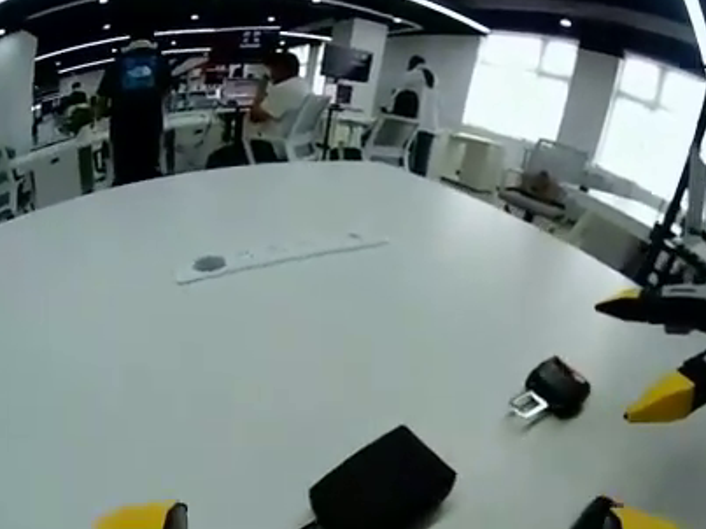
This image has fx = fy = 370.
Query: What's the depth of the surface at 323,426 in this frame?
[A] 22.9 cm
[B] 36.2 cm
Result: A
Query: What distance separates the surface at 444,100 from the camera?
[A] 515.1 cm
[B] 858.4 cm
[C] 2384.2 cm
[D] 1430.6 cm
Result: A
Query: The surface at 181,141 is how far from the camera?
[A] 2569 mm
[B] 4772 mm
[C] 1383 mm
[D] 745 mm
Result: A
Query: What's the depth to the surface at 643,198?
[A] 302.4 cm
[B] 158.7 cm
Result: A
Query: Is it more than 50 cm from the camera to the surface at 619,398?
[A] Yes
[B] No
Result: B
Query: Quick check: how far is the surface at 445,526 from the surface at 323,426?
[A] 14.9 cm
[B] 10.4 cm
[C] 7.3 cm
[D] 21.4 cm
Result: B
